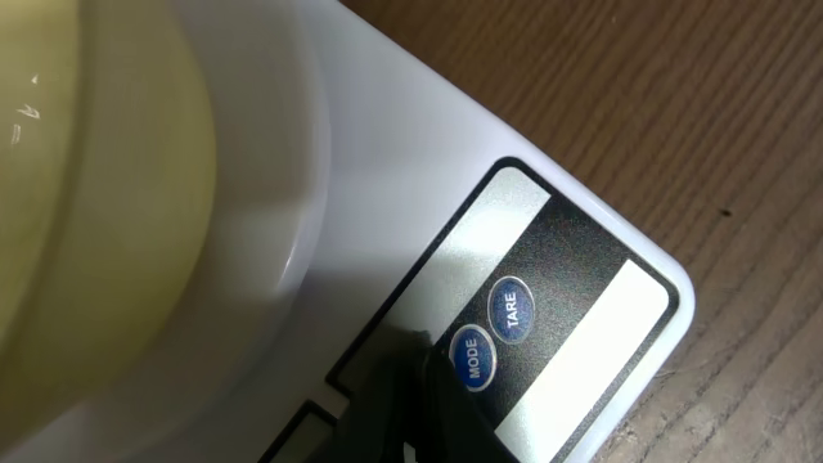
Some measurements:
Q1. Tell me whether the jaws would still fall short of the scale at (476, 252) once pushed 0.95 in along their axis.
a: No
b: Yes
A1. a

Q2. how far forward must the claw go to be level with the TARE button at (509, 297)
A2. 0.4 in.

Q3. Is the scale on the left or right of the gripper as seen in the photo?
a: right
b: left
A3. a

Q4. pointing at the TARE button at (509, 297): required horizontal and vertical move
a: left by 0.9 in, up by 0.6 in
b: right by 0.9 in, up by 0.6 in
A4. b

Q5. How far should the fingers shift up or down, in the wrist frame, to be in line with the scale?
a: down by 1.0 in
b: up by 1.0 in
A5. b

